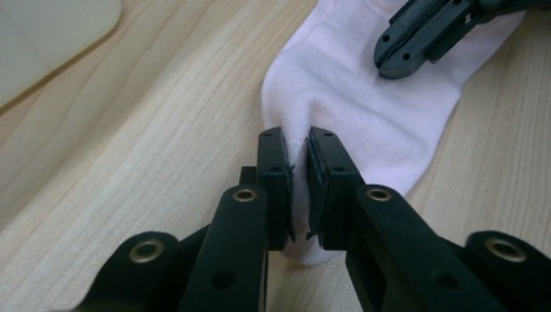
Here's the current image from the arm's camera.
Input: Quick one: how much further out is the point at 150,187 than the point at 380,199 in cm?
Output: 4.1cm.
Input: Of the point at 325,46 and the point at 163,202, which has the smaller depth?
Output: The point at 163,202.
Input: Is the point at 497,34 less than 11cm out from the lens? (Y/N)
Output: N.
